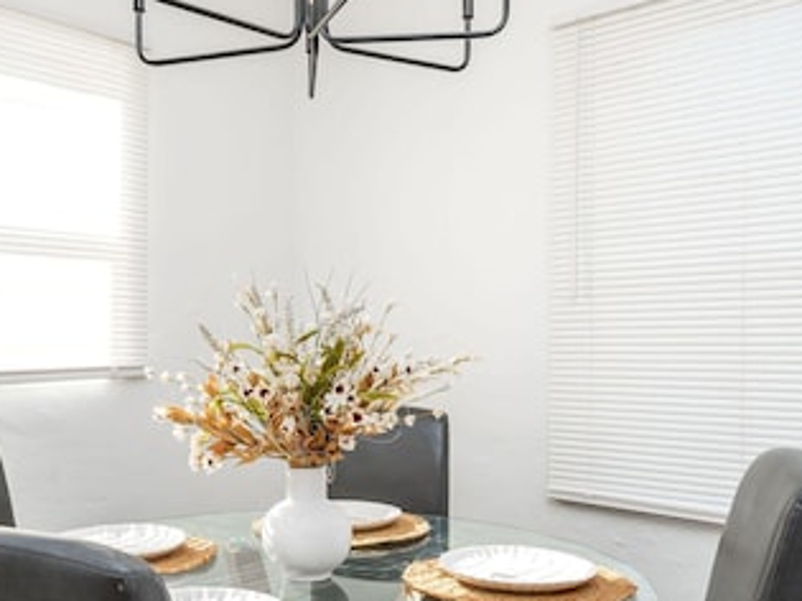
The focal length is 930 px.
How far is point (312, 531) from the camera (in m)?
1.765
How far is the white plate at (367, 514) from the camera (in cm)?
223.1
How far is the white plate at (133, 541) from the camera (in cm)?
199.1
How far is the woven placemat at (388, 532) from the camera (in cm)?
214.3
